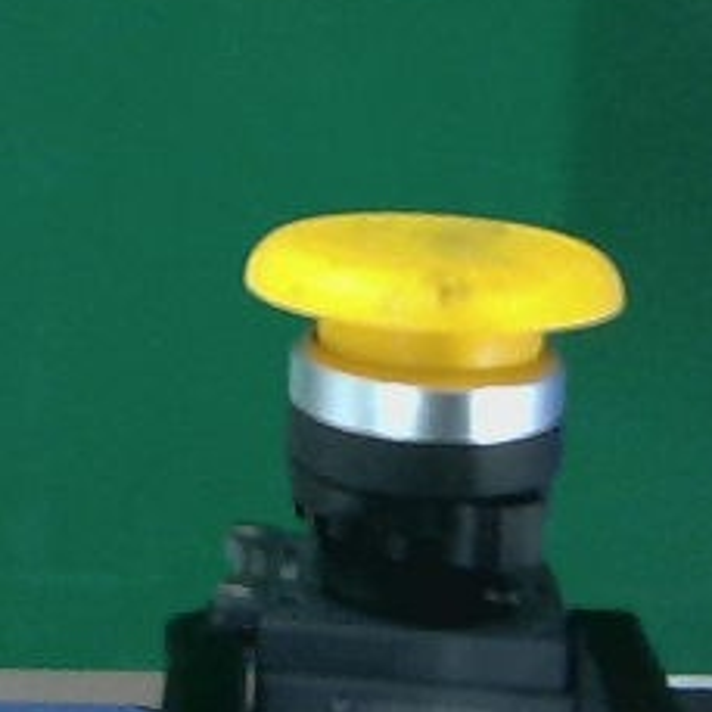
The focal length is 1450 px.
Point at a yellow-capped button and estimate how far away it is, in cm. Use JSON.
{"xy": [405, 293], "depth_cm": 15.2}
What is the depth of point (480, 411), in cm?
15.0
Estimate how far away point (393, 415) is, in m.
0.150
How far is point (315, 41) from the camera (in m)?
0.261
